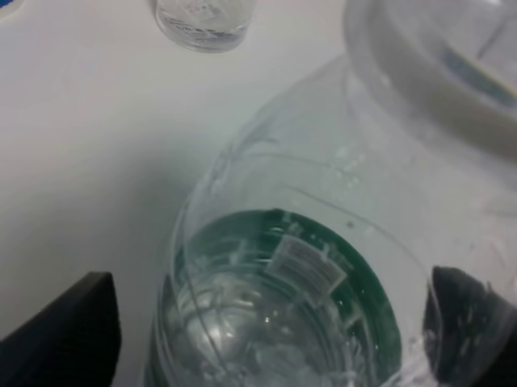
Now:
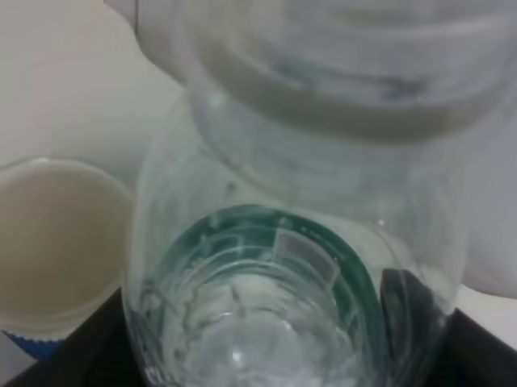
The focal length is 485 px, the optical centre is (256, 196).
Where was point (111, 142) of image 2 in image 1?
out of view
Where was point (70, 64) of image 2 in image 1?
out of view
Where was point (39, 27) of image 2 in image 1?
out of view
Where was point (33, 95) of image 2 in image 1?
out of view
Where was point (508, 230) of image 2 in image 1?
out of view
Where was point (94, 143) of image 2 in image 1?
out of view
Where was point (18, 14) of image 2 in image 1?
out of view
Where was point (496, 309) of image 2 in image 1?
on the gripper
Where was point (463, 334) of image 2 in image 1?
on the gripper
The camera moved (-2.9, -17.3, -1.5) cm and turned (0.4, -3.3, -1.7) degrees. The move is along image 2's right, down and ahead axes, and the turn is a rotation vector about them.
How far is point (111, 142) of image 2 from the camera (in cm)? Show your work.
In image 1: out of view, so can't triangulate
Estimated depth: about 34.8 cm
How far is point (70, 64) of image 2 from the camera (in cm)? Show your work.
In image 1: out of view, so can't triangulate
Estimated depth: about 38.5 cm
